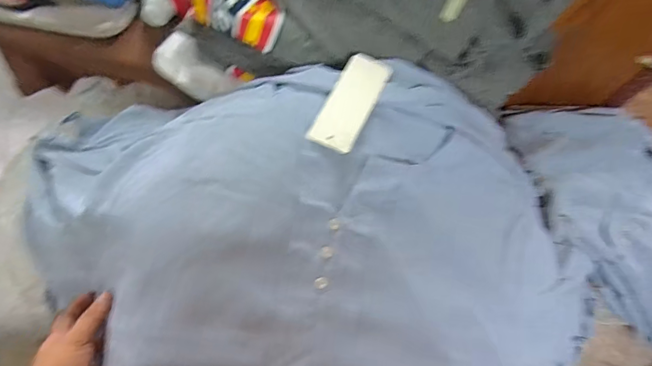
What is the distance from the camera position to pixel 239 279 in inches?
13.50

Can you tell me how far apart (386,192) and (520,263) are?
17.7cm

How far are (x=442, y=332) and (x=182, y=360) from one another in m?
0.247

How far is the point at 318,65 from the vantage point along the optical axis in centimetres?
44.7

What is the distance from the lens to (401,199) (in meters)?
0.400

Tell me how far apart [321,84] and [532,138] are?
0.421 metres

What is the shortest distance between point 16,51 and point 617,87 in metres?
0.942

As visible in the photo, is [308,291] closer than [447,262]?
Yes

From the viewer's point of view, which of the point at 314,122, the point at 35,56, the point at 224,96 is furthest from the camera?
the point at 35,56

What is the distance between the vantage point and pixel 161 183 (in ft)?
1.201

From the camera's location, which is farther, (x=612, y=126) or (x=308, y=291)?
(x=612, y=126)

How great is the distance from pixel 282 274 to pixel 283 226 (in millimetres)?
45

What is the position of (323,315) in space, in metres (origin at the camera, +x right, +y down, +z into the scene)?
(-0.002, 0.124, 0.359)

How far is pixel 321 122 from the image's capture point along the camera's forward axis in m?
0.397

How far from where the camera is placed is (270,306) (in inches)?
13.69

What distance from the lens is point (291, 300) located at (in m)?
0.355

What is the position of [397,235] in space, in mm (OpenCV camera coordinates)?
(74, 54, 395)

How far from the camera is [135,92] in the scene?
1.947 feet

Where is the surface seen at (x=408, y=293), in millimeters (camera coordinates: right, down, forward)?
(83, 111, 386)

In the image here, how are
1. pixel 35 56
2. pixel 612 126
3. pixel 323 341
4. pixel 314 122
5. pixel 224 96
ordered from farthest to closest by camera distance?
pixel 612 126 > pixel 35 56 > pixel 224 96 > pixel 314 122 > pixel 323 341

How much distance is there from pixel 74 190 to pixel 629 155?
88.8 centimetres

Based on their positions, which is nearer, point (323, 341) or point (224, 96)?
point (323, 341)

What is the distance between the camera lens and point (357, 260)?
379 mm
